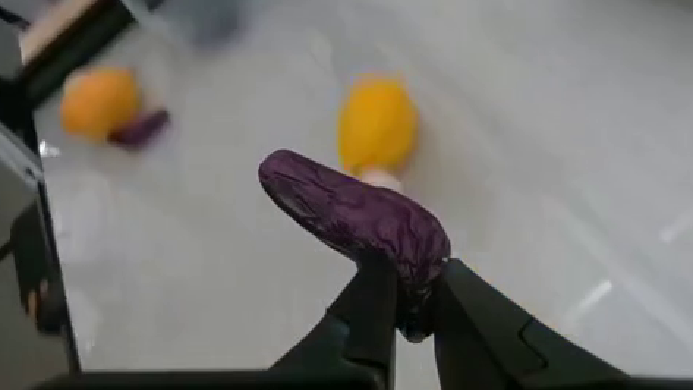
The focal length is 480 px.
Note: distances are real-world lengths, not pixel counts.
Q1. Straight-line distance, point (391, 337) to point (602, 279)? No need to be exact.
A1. 21 cm.

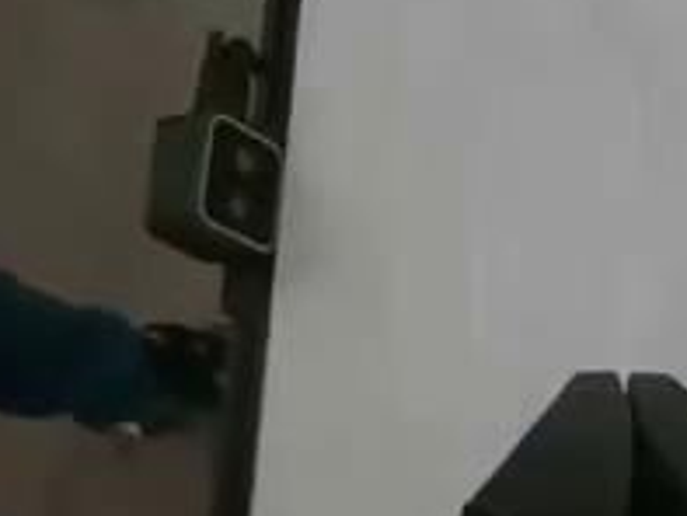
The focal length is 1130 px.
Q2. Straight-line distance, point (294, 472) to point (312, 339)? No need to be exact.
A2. 5 cm.

